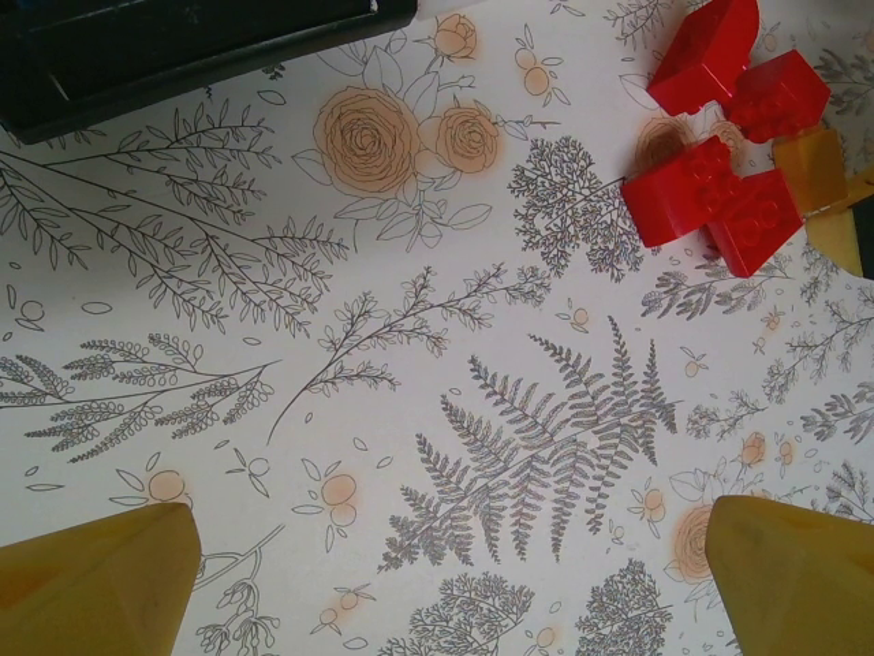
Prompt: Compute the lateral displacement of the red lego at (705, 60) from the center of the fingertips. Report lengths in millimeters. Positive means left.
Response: -108

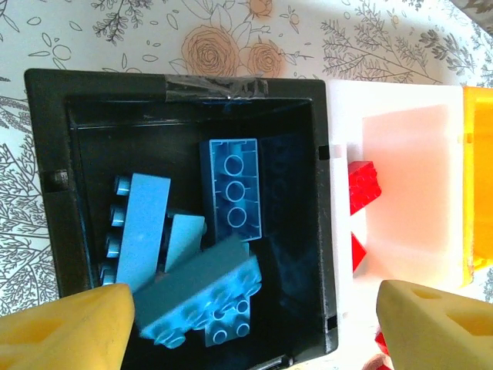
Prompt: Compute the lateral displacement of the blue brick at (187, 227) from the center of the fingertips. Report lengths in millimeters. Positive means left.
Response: 35

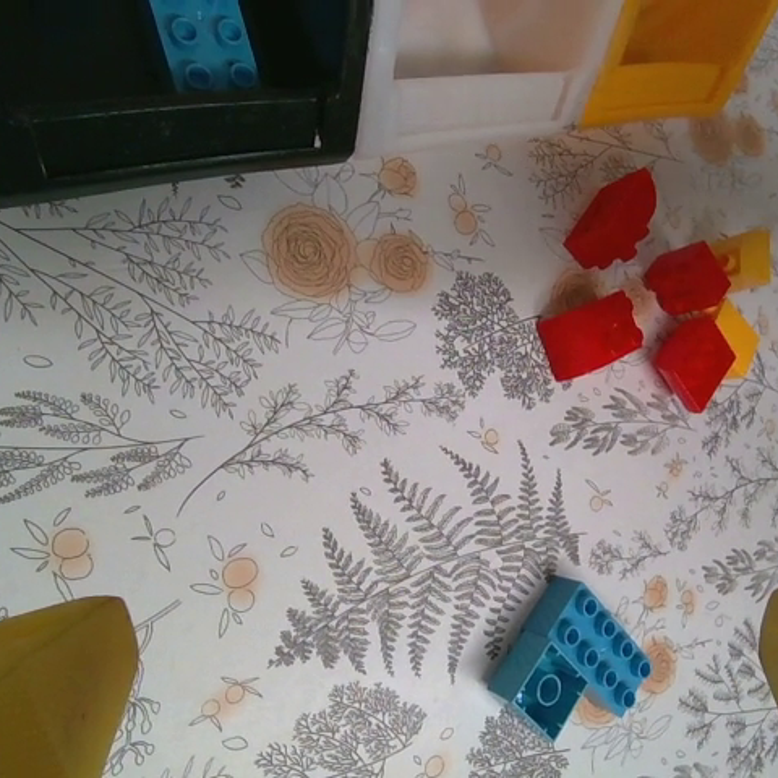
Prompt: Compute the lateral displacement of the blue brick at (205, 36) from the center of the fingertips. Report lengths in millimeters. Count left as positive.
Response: 85

